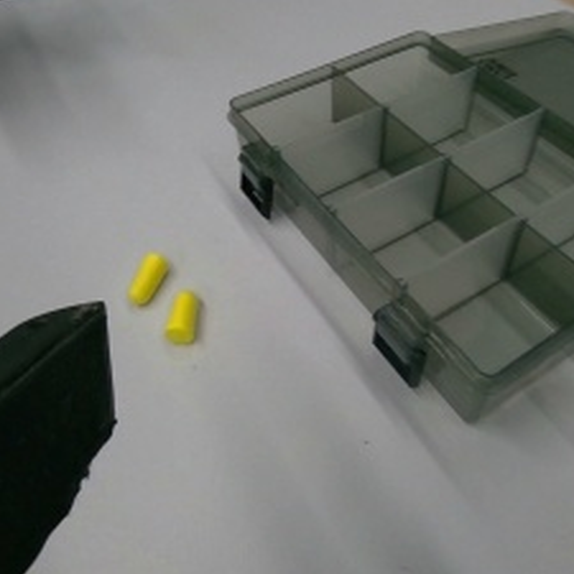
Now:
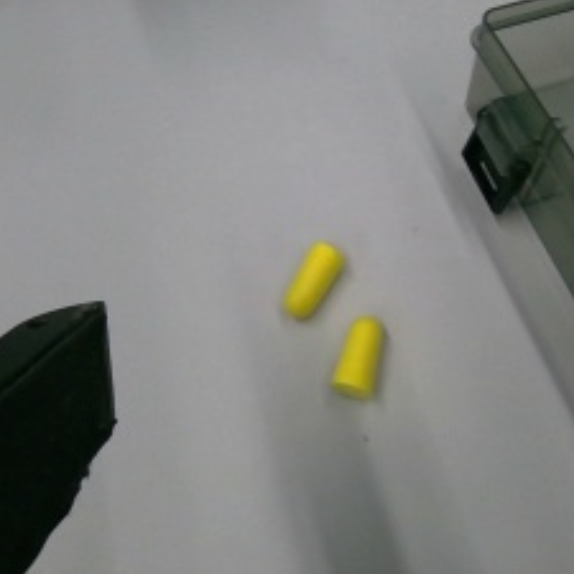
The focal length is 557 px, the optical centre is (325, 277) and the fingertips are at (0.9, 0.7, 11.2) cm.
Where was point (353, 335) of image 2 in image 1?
[176, 301]
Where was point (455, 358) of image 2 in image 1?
[250, 306]
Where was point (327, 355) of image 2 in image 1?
[162, 322]
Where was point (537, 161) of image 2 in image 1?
[274, 175]
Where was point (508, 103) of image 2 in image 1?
[252, 147]
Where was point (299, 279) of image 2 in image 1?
[138, 278]
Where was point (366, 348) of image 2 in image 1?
[186, 307]
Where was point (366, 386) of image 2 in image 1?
[188, 329]
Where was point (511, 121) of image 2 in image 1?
[256, 157]
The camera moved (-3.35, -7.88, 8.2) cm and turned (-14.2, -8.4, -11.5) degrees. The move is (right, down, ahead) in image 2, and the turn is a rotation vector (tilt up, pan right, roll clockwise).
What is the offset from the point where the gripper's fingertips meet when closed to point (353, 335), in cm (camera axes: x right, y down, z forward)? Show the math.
In image 1: (176, 301)
Lens distortion: small
With the camera's turn undone = (176, 301) rotated by (14.2, 8.4, 11.5) degrees = (270, 141)
Disparity in y = 141 − 335 = -194 px
Pixels from centre = 141 − 277 = -136 px
Depth = (focal length × move down − pixels from centre × move ahead) / disparity = (557 × (-7.88) − (-136) × 8.2) / (-194) = (-4389.16 − (-1115.2)) / (-194) = -3273.96 / (-194) = 16.9 cm
Right of the camera = (x − centre x) × depth / focal length = (353 − 325) × 16.9 / 557 = 0.8 cm
Down from the camera = (y − centre y) × depth / focal length = (335 − 277) × 16.9 / 557 = 1.8 cm
Offset = (right, down, depth) − fingertips = (0.8, 1.8, 16.9) − (0.9, 0.7, 11.2) = (-0.1, 1.1, 5.7) cm
Between the fingers? no
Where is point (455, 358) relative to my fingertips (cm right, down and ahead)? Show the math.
In image 1: (250, 306)
Lens distortion: small
With the camera's turn undone = (250, 306) rotated by (14.2, 8.4, 11.5) degrees = (341, 160)
Disparity in y = 160 − 358 = -198 px
Pixels from centre = 160 − 277 = -117 px
Depth = (focal length × move down − pixels from centre × move ahead) / disparity = (557 × (-7.88) − (-117) × 8.2) / (-198) = (-4389.16 − (-959.4)) / (-198) = -3429.76 / (-198) = 17.3 cm
Right of the camera = (x − centre x) × depth / focal length = (455 − 325) × 17.3 / 557 = 4.0 cm
Down from the camera = (y − centre y) × depth / focal length = (358 − 277) × 17.3 / 557 = 2.5 cm
Offset = (right, down, depth) − fingertips = (4.0, 2.5, 17.3) − (0.9, 0.7, 11.2) = (3.1, 1.8, 6.1) cm
Between the fingers? no
